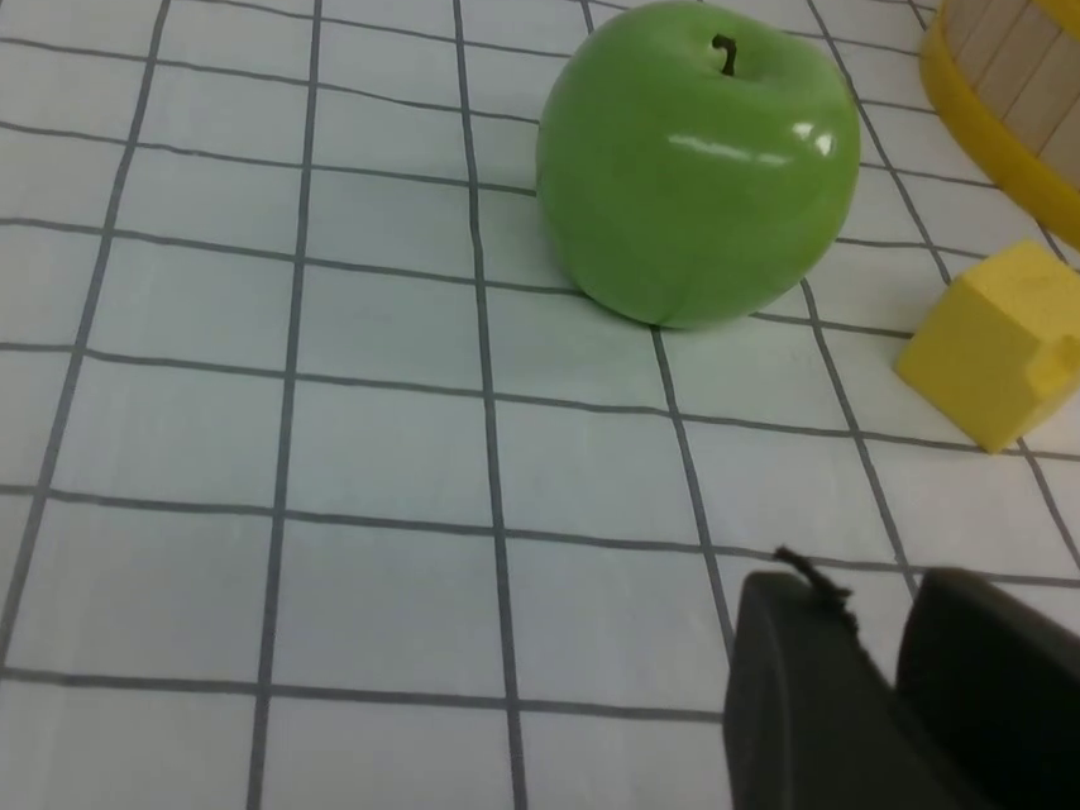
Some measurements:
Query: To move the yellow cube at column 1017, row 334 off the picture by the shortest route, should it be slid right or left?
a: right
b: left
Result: a
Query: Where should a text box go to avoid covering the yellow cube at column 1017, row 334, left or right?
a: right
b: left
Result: b
